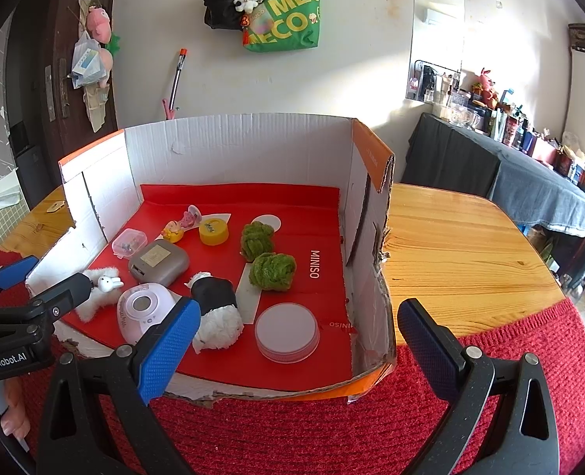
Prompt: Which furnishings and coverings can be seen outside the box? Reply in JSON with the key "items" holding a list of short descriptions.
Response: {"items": ["wooden table", "red textured cloth", "table with a dark cover", "green bag hanging on the wall"]}

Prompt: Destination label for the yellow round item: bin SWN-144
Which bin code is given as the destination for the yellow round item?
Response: The yellow round item should go to bin SWN-144.

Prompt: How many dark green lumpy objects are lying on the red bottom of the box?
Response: There are two dark green lumpy objects.

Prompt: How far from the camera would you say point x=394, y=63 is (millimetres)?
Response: 803 mm

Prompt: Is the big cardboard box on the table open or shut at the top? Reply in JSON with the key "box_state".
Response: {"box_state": "open"}

